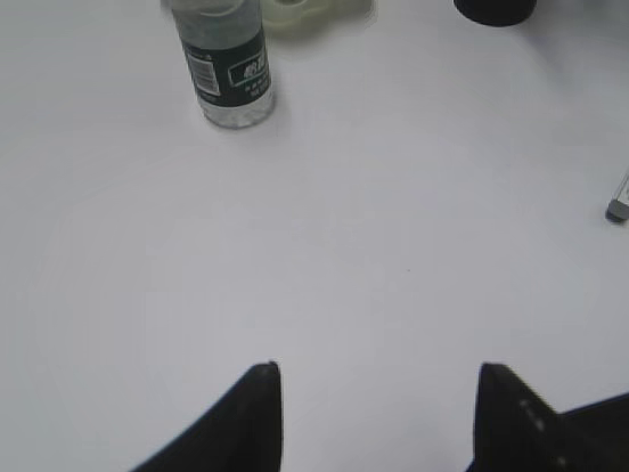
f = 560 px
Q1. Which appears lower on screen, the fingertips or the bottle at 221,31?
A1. the fingertips

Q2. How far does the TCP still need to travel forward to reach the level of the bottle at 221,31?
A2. 29.1 centimetres

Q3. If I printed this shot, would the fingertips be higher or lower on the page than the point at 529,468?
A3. higher

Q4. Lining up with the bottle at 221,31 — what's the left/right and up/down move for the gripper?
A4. left 9.7 centimetres / up 7.7 centimetres

